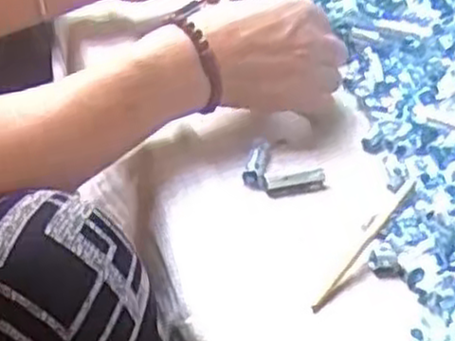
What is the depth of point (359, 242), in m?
0.41
